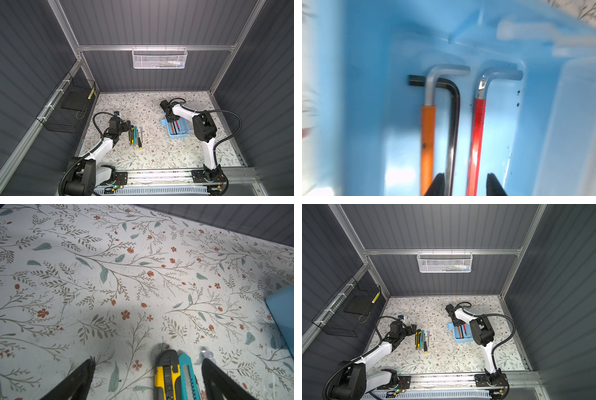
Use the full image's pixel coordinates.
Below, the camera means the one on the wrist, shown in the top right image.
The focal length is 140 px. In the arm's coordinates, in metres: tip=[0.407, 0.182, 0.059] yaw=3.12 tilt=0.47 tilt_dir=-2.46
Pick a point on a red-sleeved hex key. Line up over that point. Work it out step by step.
Red-sleeved hex key: pixel (477, 132)
Where the gripper would land: (447, 149)
Offset right in the picture: about 0.030 m
Offset up in the picture: about 0.015 m
Picture right, in the arm's axes = (cos(yaw), sin(yaw)) = (cos(3.12), sin(3.12)) = (-1.000, 0.022)
Picture up, in the arm's axes = (-sin(yaw), cos(yaw)) = (-0.022, -1.000)
Move = offset right * picture right + offset up * picture up = 0.030 * (-1.000, 0.022) + 0.015 * (-0.022, -1.000) = (-0.030, -0.014) m
Target = tip + move = (0.407, 0.182) + (-0.030, -0.014) = (0.377, 0.168) m
Distance to move = sqrt((-0.030)^2 + (-0.014)^2) = 0.033 m
Lined up before moving (within 0.02 m)? 0.033 >= 0.02, so no
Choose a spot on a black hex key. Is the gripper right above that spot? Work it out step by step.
Black hex key: pixel (454, 120)
Where the gripper would land: (447, 149)
Offset right in the picture: about 0.005 m
Offset up in the picture: about 0.028 m
Picture right, in the arm's axes = (cos(yaw), sin(yaw)) = (cos(3.12), sin(3.12)) = (-1.000, 0.022)
Picture up, in the arm's axes = (-sin(yaw), cos(yaw)) = (-0.022, -1.000)
Move = offset right * picture right + offset up * picture up = 0.005 * (-1.000, 0.022) + 0.028 * (-0.022, -1.000) = (-0.006, -0.028) m
Target = tip + move = (0.407, 0.182) + (-0.006, -0.028) = (0.401, 0.154) m
Distance to move = sqrt((-0.006)^2 + (-0.028)^2) = 0.029 m
Lined up (within 0.02 m)? 0.029 >= 0.02, so no
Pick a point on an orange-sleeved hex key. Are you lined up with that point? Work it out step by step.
Orange-sleeved hex key: pixel (428, 132)
Where the gripper would land: (447, 149)
Offset right in the picture: about -0.020 m
Offset up in the picture: about 0.025 m
Picture right, in the arm's axes = (cos(yaw), sin(yaw)) = (cos(3.12), sin(3.12)) = (-1.000, 0.022)
Picture up, in the arm's axes = (-sin(yaw), cos(yaw)) = (-0.022, -1.000)
Move = offset right * picture right + offset up * picture up = -0.020 * (-1.000, 0.022) + 0.025 * (-0.022, -1.000) = (0.019, -0.025) m
Target = tip + move = (0.407, 0.182) + (0.019, -0.025) = (0.426, 0.157) m
Distance to move = sqrt(0.019^2 + (-0.025)^2) = 0.031 m
Lined up (within 0.02 m)? 0.031 >= 0.02, so no
